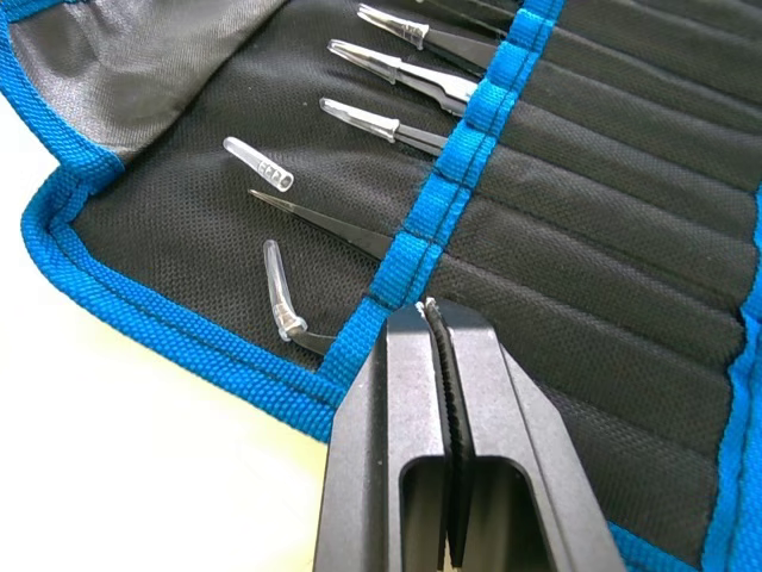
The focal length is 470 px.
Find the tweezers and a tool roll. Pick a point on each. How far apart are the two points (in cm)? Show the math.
Tweezers: at (387, 128), depth: about 13.6 cm
Tool roll: at (584, 211), depth: about 12.5 cm
Offset in the image plane: about 5.9 cm
Depth offset = 13.6 - 12.5 = 1.1 cm
Distance = sqrt(offset in the image plane^2 + depth offset^2) = sqrt(5.9^2 + 1.1^2) = 6.0 cm
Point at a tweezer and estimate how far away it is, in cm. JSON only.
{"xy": [450, 89], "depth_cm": 14.2}
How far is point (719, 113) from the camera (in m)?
0.147
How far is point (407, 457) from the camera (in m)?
0.057
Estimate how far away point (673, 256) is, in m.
0.120
